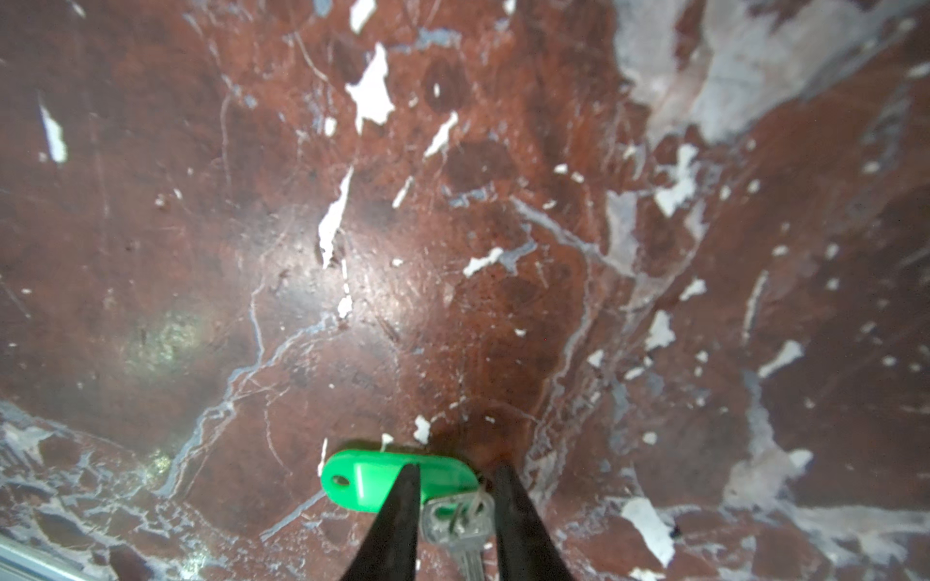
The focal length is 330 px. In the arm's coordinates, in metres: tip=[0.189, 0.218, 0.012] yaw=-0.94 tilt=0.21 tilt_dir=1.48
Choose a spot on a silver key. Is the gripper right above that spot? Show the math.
Silver key: at (457, 519)
Going straight down, the gripper lands at: (449, 477)
Gap right in the picture ≈ 0.002 m
Gap up in the picture ≈ -0.010 m
Picture right, in the arm's axes = (cos(yaw), sin(yaw)) = (cos(-0.94), sin(-0.94)) = (0.590, -0.808)
Picture up, in the arm's axes = (-sin(yaw), cos(yaw)) = (0.808, 0.590)
Move = gap right × picture right + gap up × picture up = 0.002 × (0.590, -0.808) + (-0.010) × (0.808, 0.590) = (-0.007, -0.008) m
Goal = tip + move = (0.189, 0.218) + (-0.007, -0.008) = (0.182, 0.210) m
Length of the move = √((-0.007)² + (-0.008)²) = 0.011 m
Lined up (within 0.02 m)? 0.011 < 0.02, so yes
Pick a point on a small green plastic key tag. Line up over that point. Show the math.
Small green plastic key tag: at (360, 473)
Going straight down, the gripper lands at: (449, 477)
Gap right in the picture ≈ -0.028 m
Gap up in the picture ≈ -0.003 m
Picture right, in the arm's axes = (cos(yaw), sin(yaw)) = (cos(-0.94), sin(-0.94)) = (0.590, -0.808)
Picture up, in the arm's axes = (-sin(yaw), cos(yaw)) = (0.808, 0.590)
Move = gap right × picture right + gap up × picture up = -0.028 × (0.590, -0.808) + (-0.003) × (0.808, 0.590) = (-0.019, 0.021) m
Goal = tip + move = (0.189, 0.218) + (-0.019, 0.021) = (0.170, 0.239) m
Length of the move = √((-0.019)² + 0.021²) = 0.028 m
Lined up to begin with (within 0.02 m)? 0.028 ≥ 0.02, so no
